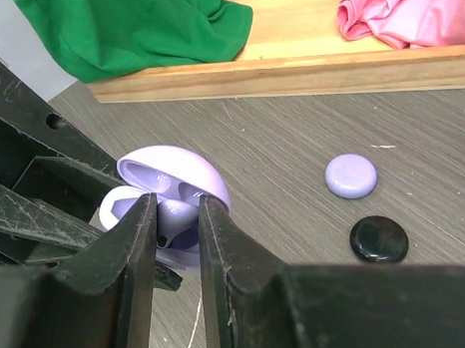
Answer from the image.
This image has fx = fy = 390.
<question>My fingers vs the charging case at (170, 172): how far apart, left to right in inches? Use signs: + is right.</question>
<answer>-0.1</answer>
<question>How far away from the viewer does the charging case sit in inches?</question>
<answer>5.7</answer>
